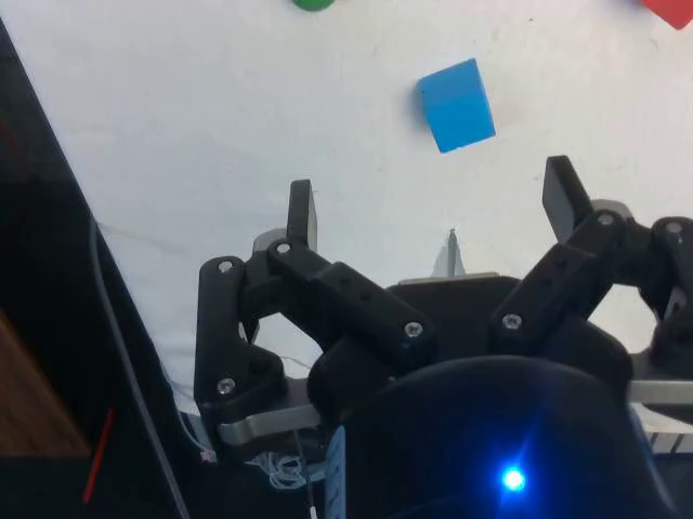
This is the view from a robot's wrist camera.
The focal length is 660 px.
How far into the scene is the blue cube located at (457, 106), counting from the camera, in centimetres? Approx. 53.9 centimetres.
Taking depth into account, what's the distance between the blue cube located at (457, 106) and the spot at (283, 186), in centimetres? Approx. 20.8 centimetres.
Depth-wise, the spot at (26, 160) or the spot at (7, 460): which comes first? The spot at (7, 460).
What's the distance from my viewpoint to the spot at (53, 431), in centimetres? Approx. 108.0 centimetres.
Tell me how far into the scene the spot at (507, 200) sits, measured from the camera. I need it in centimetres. Approx. 67.7 centimetres.
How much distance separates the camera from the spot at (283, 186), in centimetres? Approx. 66.8 centimetres.
